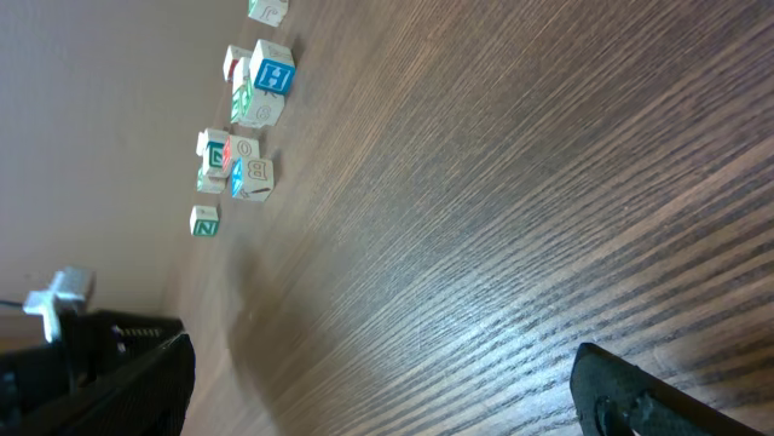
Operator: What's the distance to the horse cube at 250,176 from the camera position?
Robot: about 35 cm
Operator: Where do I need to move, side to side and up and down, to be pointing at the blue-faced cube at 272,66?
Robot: left 10 cm and up 5 cm
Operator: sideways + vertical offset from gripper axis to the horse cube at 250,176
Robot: left 12 cm and down 4 cm
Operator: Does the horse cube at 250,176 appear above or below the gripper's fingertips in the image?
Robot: above
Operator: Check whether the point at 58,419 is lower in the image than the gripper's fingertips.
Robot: yes
